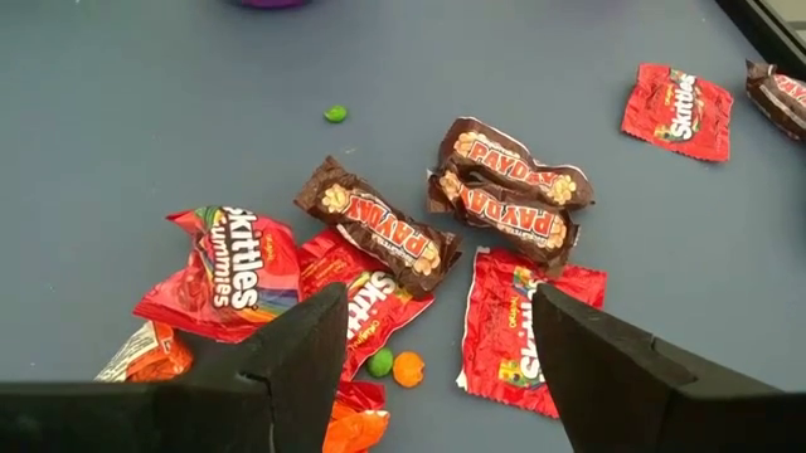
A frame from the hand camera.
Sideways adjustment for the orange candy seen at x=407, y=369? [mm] left 10
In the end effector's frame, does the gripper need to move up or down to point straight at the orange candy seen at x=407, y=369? down
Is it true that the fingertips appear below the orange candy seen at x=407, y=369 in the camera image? no
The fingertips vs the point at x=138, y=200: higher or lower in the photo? lower
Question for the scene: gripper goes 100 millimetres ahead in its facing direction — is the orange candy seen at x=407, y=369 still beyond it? no
